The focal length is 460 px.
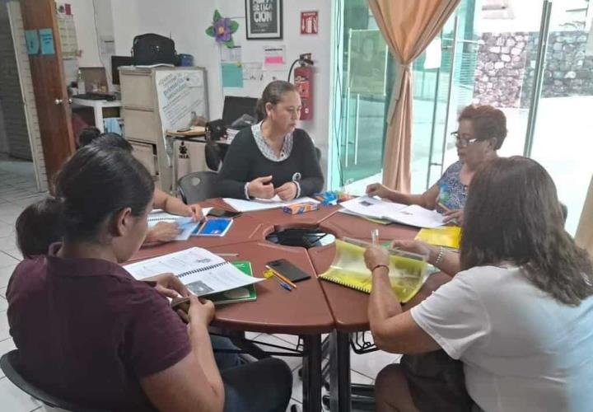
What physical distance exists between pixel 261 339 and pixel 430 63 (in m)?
2.25

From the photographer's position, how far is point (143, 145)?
450 centimetres

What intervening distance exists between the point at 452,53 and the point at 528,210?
248 centimetres

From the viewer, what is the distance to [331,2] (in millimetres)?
3426

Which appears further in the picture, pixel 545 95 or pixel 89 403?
pixel 545 95

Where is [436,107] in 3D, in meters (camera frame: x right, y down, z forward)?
(1.04, -0.74, 3.46)

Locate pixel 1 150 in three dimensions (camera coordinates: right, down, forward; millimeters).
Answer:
(-4382, -825, 6871)

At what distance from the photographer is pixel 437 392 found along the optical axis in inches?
46.7

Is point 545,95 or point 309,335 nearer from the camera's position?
point 309,335

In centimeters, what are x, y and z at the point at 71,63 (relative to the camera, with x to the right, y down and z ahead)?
(-253, -159, 519)

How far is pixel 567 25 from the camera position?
2.79 m

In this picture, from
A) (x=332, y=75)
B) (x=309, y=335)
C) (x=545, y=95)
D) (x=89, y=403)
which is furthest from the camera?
(x=332, y=75)

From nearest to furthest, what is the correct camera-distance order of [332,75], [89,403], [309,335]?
[89,403] → [309,335] → [332,75]

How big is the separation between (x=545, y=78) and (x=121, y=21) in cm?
415

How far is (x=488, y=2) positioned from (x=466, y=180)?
5.43ft

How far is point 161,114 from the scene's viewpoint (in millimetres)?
4180

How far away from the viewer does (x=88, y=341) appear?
0.86 metres

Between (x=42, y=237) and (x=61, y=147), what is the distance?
12.6 ft

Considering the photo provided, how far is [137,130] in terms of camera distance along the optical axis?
452 centimetres

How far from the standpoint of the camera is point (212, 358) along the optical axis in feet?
3.45

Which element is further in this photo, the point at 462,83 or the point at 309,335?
the point at 462,83

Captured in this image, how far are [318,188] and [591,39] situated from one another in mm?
1758

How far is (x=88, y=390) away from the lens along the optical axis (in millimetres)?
890
